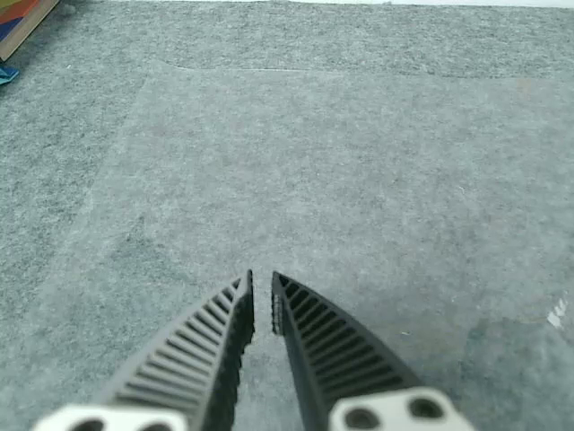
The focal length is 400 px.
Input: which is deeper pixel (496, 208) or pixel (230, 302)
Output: Pixel (496, 208)
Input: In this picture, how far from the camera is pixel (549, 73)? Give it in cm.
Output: About 32.8 cm
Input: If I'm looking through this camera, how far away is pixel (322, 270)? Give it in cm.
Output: About 23.3 cm
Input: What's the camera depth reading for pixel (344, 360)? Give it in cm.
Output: About 9.1 cm
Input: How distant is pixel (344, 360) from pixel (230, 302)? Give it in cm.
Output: About 3.8 cm
